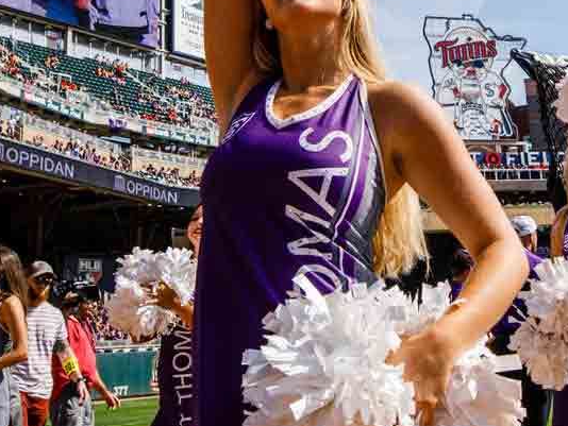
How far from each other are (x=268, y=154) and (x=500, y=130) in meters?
38.7

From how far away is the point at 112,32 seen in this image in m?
43.0

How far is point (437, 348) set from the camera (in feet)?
3.92

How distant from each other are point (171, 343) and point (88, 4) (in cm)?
3975

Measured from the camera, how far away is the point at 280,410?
1.10 m

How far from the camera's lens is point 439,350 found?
119 cm

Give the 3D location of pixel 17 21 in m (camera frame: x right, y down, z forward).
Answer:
(-12.44, -8.98, 39.82)

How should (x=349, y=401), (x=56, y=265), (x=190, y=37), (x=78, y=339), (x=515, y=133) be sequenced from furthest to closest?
1. (x=190, y=37)
2. (x=515, y=133)
3. (x=56, y=265)
4. (x=78, y=339)
5. (x=349, y=401)

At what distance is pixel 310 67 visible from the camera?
1680 mm

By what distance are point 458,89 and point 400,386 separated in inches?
1517

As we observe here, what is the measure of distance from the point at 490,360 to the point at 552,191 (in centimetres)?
412

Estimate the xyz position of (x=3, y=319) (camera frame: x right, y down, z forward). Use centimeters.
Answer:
(-181, 68, 564)

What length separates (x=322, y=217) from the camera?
1.45 meters

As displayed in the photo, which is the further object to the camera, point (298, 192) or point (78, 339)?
point (78, 339)

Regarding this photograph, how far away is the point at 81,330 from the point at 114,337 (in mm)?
16767

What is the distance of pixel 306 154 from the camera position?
1.46 meters

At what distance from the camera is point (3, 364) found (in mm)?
5414

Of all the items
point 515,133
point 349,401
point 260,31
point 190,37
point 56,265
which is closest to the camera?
point 349,401

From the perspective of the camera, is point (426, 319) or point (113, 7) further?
point (113, 7)

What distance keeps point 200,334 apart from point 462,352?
19.1 inches

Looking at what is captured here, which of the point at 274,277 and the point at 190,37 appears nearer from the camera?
the point at 274,277

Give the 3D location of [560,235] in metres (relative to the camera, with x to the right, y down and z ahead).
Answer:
(1.17, 0.10, 3.52)

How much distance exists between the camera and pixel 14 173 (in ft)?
82.8
